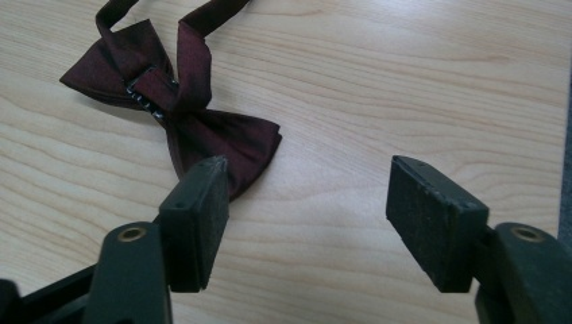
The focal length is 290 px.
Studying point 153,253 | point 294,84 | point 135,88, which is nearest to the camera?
point 153,253

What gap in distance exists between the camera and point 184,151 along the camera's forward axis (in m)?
0.150

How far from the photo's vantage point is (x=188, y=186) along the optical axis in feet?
0.259

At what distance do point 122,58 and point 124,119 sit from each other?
0.121 feet

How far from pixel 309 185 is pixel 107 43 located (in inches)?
4.84

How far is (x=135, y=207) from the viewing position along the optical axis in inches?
6.05

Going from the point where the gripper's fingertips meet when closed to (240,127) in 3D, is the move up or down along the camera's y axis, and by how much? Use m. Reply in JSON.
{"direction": "up", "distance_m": 0.024}

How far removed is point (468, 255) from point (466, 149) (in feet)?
0.350

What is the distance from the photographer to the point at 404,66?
0.554ft

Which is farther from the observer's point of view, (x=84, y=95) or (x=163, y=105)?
(x=84, y=95)

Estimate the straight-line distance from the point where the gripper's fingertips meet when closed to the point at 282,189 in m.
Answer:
0.044

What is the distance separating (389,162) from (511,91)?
84 millimetres

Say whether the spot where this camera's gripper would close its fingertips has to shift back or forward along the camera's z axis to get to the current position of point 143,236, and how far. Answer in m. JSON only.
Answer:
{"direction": "back", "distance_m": 0.047}

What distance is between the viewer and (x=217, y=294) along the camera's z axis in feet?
0.471

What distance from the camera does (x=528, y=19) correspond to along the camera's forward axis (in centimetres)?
17.5

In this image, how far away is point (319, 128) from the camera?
161 millimetres

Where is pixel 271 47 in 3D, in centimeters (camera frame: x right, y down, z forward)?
(-0.8, -6.7, 17.3)

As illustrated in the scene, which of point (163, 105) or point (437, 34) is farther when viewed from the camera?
point (437, 34)

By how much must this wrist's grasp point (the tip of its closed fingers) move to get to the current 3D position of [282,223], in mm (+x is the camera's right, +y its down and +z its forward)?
(-10, 25, 38)

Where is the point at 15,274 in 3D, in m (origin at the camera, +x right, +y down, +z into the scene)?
(-0.137, 0.057, 0.148)

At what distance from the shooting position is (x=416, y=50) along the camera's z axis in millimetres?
171

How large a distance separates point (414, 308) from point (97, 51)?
0.208m

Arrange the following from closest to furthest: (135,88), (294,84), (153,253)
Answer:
(153,253)
(135,88)
(294,84)

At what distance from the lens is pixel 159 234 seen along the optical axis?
67mm

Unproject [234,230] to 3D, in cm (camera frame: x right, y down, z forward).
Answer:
(-2.6, 3.5, 15.0)

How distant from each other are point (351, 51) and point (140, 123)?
12.7 cm
